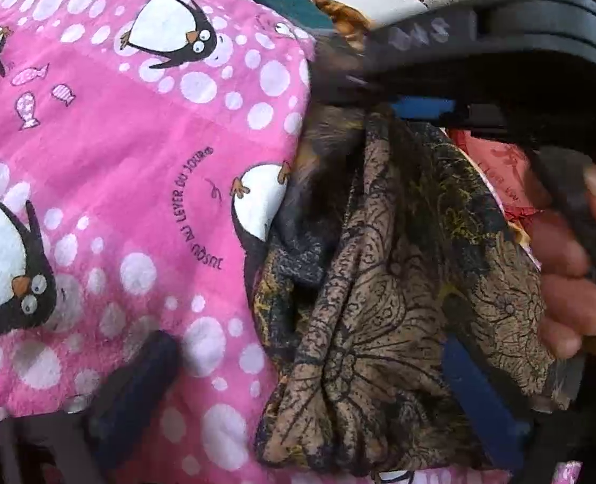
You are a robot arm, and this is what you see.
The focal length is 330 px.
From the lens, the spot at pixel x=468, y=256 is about 177 mm away.
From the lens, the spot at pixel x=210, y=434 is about 89 mm away.
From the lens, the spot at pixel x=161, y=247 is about 109 mm away.
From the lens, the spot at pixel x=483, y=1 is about 53 mm away.
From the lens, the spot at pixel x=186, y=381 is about 94 mm away.
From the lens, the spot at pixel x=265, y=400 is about 103 mm away.
